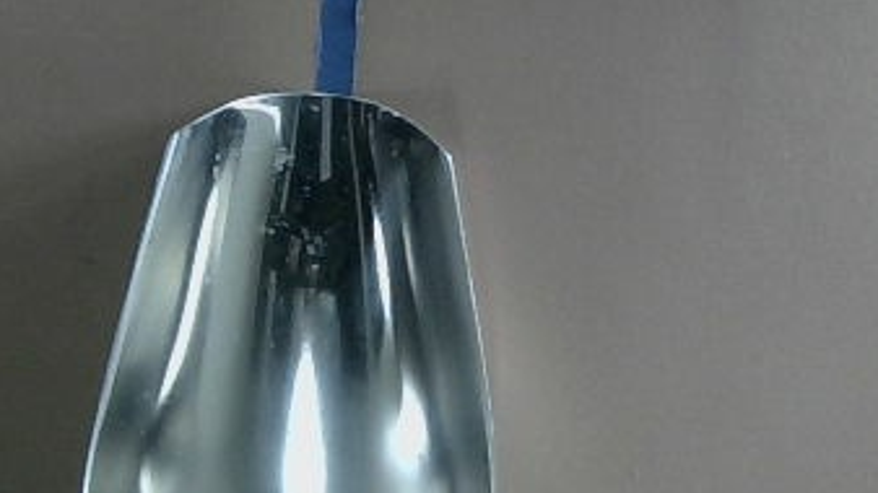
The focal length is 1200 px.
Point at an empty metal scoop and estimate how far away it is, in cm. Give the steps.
Pixel: (281, 439)
Opposite edges: (89, 459), (489, 459)
Size in the image = 489 - 89 = 400 px
Real size ≈ 9.7 cm
Depth = focal length × real size / size in the image = 1200 × 9.7 / 400 = 29.1 cm
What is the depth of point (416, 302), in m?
0.31
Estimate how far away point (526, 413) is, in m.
0.33
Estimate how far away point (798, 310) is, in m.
0.33
